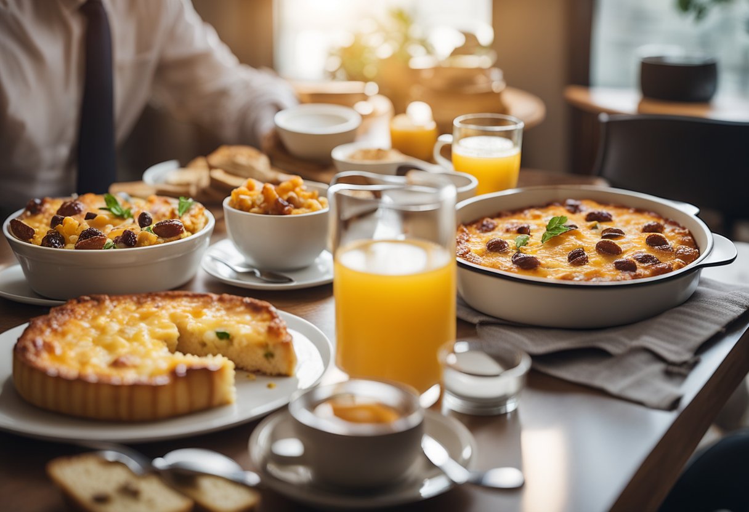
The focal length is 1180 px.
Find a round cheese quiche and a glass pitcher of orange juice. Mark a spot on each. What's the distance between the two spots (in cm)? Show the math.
Round cheese quiche: at (148, 354), depth ≈ 91.7 cm
Glass pitcher of orange juice: at (393, 274), depth ≈ 89.8 cm
Gap in the image plane ≈ 20.1 cm
Depth gap = 91.7 − 89.8 = 1.9 cm
Distance = √(gap in the image plane² + depth gap²) = √(20.1² + 1.9²) = 20.2 cm
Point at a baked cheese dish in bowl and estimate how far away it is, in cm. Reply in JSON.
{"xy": [579, 253], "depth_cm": 110.2}
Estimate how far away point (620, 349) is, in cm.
99.6
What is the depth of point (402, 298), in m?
0.905
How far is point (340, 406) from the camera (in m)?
0.809
